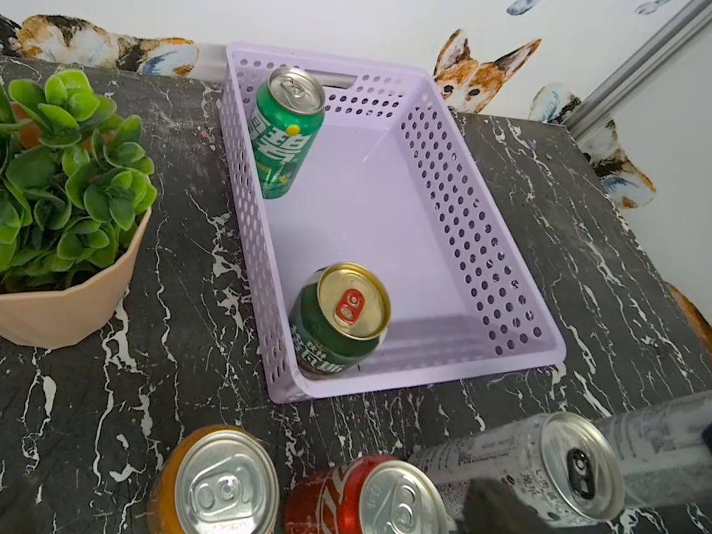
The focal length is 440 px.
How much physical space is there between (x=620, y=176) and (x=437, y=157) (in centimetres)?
42.3

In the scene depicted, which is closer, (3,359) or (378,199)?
(3,359)

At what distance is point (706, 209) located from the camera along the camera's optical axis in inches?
29.44

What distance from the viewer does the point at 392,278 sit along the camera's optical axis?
0.49 m

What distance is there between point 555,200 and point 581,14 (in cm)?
22.7

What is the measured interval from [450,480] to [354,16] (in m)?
0.47

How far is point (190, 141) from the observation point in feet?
1.48

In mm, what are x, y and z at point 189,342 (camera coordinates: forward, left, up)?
(353, 141, -59)

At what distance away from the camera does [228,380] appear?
1.167 feet

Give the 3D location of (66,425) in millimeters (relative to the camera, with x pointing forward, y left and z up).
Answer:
(284, 208, -107)

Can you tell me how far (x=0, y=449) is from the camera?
258 mm

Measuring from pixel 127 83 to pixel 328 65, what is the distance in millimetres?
225

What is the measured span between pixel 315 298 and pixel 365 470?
0.10 metres

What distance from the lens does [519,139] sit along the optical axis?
0.73m

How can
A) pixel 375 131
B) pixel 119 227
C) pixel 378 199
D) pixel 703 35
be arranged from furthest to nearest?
1. pixel 703 35
2. pixel 375 131
3. pixel 378 199
4. pixel 119 227

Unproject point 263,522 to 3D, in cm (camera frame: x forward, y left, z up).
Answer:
(22.2, 4.8, -12.1)

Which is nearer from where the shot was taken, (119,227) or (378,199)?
(119,227)

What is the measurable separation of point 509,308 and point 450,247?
92 mm

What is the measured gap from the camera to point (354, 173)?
0.54m

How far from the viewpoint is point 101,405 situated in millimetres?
301

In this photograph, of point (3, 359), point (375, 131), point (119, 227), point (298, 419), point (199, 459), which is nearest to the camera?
point (199, 459)

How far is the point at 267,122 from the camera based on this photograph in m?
0.38
